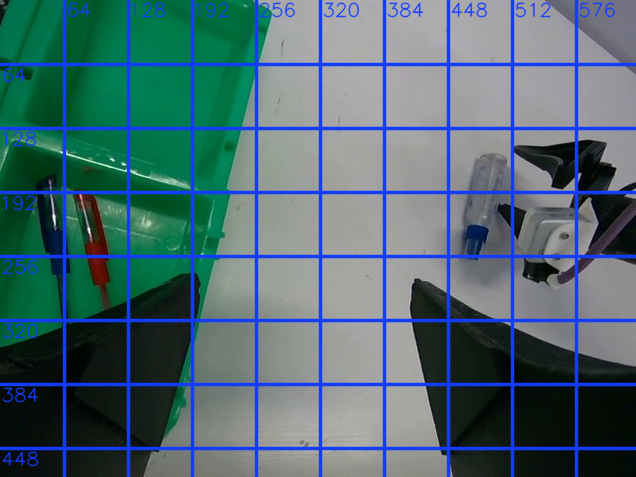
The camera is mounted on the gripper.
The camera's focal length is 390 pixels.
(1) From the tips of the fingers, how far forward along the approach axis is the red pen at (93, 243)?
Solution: roughly 3.2 inches
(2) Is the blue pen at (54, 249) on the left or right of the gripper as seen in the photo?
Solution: left
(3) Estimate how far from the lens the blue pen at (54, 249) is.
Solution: roughly 9.9 inches
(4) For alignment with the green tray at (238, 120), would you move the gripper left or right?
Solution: left
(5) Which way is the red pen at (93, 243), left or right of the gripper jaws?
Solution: left
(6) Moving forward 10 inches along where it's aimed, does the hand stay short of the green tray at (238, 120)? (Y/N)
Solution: N
